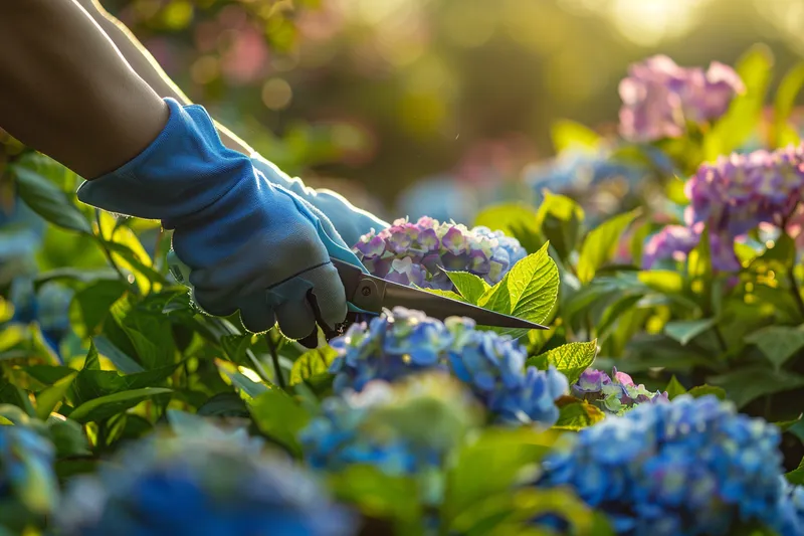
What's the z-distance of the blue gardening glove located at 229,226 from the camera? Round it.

Around 87 centimeters.

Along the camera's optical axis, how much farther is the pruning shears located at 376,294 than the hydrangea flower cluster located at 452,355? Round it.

The pruning shears located at 376,294 sit 17 centimeters further back.

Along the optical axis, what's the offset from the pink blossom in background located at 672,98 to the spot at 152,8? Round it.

31 centimeters behind.

